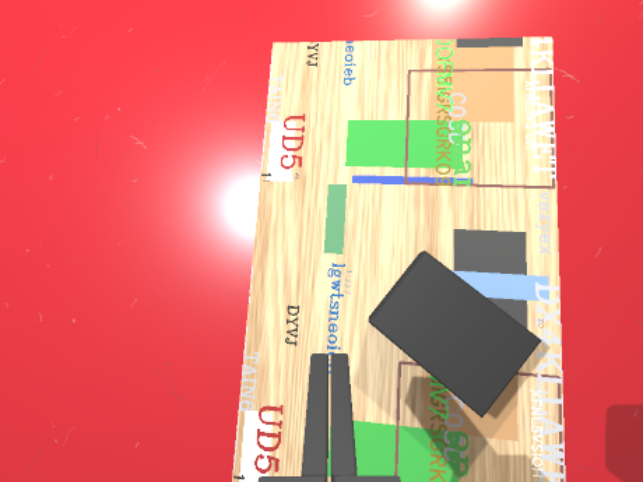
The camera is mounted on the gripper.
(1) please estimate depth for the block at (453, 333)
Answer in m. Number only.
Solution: 0.221
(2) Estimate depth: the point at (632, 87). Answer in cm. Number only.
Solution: 24.7
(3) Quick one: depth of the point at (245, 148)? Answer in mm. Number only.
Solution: 289
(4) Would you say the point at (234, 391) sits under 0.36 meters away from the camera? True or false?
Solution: true
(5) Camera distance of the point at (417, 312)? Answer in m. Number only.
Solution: 0.225
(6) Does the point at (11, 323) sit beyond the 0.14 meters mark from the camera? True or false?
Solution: true
